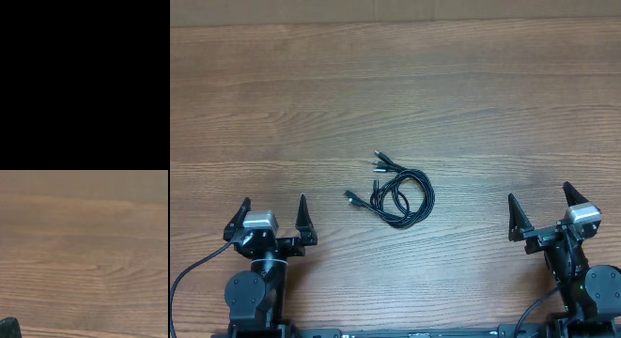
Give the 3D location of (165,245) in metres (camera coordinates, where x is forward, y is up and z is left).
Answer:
(0.445, 0.014, -0.138)

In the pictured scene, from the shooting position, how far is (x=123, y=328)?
31.0 cm

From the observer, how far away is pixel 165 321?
0.31 metres

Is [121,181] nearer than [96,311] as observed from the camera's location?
No

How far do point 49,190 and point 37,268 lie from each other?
0.29m

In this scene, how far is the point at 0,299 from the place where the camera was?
376 millimetres

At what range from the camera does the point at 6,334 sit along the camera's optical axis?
0.10 meters

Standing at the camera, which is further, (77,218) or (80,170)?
(80,170)

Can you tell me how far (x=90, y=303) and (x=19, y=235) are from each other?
220 millimetres

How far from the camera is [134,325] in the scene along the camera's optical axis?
1.024ft

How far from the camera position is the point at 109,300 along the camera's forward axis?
1.152ft

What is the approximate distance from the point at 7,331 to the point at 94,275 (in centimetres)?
30.2

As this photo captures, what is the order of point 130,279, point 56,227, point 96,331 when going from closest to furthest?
point 96,331 → point 130,279 → point 56,227

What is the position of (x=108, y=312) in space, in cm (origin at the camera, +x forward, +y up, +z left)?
(33.5, -7.1, -3.0)

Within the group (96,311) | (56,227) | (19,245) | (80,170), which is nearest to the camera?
(96,311)

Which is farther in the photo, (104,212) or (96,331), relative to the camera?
(104,212)

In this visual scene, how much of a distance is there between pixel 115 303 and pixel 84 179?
0.36m

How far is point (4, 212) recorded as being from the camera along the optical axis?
59.4cm

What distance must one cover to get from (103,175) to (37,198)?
16.0 centimetres

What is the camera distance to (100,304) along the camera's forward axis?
1.136ft

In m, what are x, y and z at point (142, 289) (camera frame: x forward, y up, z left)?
(0.360, -0.049, -0.079)

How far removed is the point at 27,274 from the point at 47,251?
0.06m

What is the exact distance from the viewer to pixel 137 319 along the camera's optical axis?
31.9 centimetres
